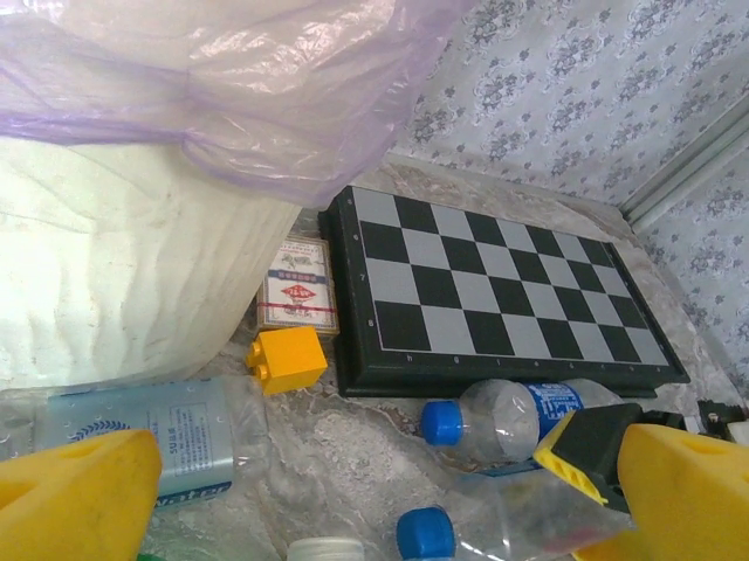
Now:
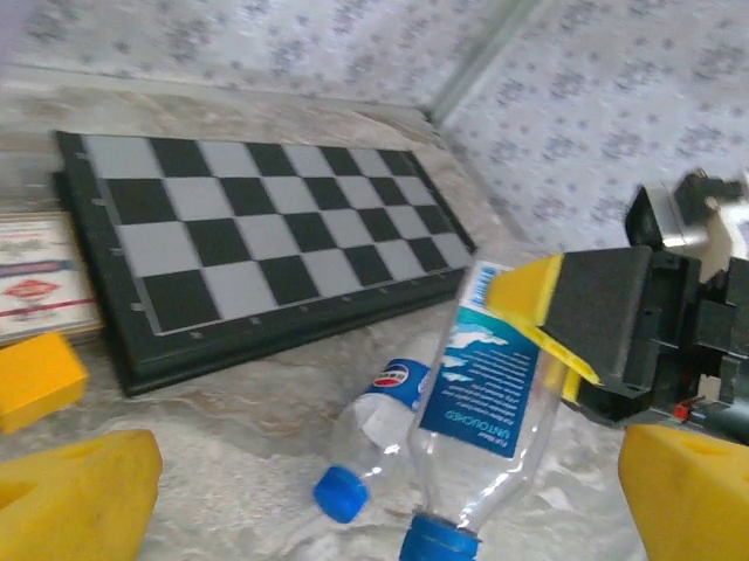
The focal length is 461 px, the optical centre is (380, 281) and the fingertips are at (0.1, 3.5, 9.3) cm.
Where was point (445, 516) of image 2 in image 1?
out of view
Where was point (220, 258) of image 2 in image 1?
[435, 301]
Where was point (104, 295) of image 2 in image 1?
[350, 308]
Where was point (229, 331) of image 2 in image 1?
[434, 362]
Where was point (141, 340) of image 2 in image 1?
[369, 349]
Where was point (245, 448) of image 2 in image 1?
[425, 472]
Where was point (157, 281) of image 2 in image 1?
[387, 306]
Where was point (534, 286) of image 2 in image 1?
out of view
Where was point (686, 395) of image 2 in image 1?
out of view
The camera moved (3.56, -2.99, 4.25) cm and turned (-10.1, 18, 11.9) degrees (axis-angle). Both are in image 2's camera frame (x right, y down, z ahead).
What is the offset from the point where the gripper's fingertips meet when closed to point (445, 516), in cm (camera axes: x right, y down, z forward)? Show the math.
In image 1: out of view, so can't triangulate
Depth: about 18.6 cm
Right of the camera = (x - centre x) * depth / focal length = (445 - 380) * 18.6 / 461 = 2.6 cm
Down from the camera = (y - centre y) * depth / focal length = (516 - 281) * 18.6 / 461 = 9.5 cm
Offset = (right, down, depth) - fingertips = (2.6, 9.5, 18.6) - (0.1, 3.5, 9.3) = (2.5, 6.0, 9.3) cm
Would the fingertips close on that exact spot? no
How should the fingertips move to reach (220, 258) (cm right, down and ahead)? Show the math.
In image 1: (435, 301)
Lens distortion: small
Corrected for the turn = (435, 301) rotated by (10.1, -18, -11.9) degrees = (284, 222)
Disparity in x = 284 - 220 = 64 px
Pixels from centre = 284 - 380 = -96 px
Depth = (focal length * move right - pixels from centre * move ahead) / disparity = (461 * 3.56 - (-96) * 4.25) / 64 = (1641.16 - (-408)) / 64 = 2049.16 / 64 = 32.0 cm
Right of the camera = (x - centre x) * depth / focal length = (220 - 380) * 32.0 / 461 = -11.1 cm
Down from the camera = (y - centre y) * depth / focal length = (258 - 281) * 32.0 / 461 = -1.6 cm
Offset = (right, down, depth) - fingertips = (-11.1, -1.6, 32.0) - (0.1, 3.5, 9.3) = (-11.2, -5.1, 22.7) cm
Would the fingertips close on that exact spot? no
